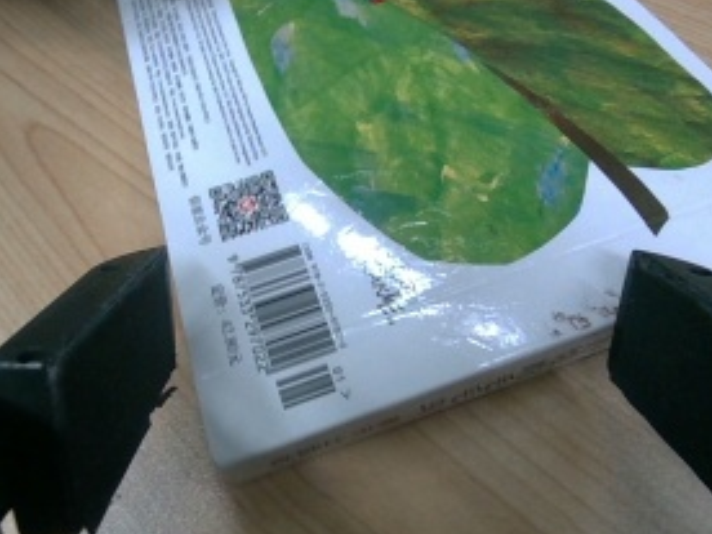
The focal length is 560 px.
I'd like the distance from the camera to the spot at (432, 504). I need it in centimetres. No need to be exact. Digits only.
10
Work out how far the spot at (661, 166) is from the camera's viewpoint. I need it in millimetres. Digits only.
104
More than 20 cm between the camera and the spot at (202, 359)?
no
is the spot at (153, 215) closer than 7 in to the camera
yes
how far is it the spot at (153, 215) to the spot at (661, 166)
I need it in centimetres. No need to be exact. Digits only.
11
